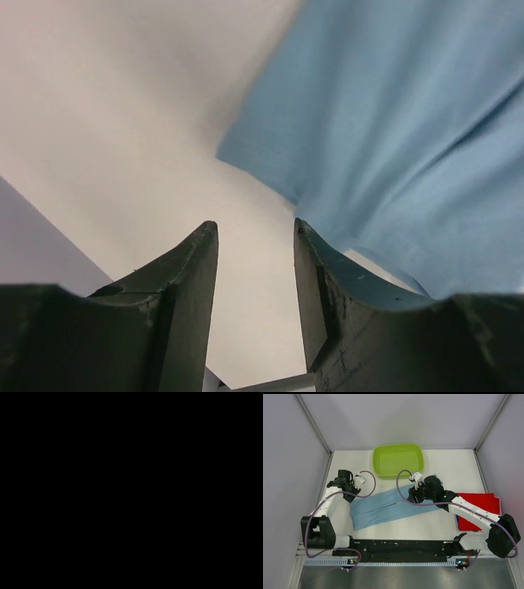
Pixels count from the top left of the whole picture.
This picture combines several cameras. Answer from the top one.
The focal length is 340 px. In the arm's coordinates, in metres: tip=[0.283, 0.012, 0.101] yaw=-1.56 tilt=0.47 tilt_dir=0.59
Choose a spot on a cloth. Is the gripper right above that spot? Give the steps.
Cloth: pixel (403, 108)
Going straight down, the gripper lands at: (291, 155)
Error right in the image ~ 0.063 m
Error up in the image ~ 0.035 m
Image right, in the arm's axes = (cos(yaw), sin(yaw)) = (cos(-1.56), sin(-1.56)) = (0.011, -1.000)
Image up, in the arm's axes = (-sin(yaw), cos(yaw)) = (1.000, 0.011)
Move = error right * image right + error up * image up = 0.063 * (0.011, -1.000) + 0.035 * (1.000, 0.011) = (0.036, -0.063) m
Target = tip + move = (0.283, 0.012) + (0.036, -0.063) = (0.319, -0.051) m
Length of the move = sqrt(0.036**2 + (-0.063)**2) = 0.073 m
Lined up (within 0.02 m)? 0.073 >= 0.02, so no
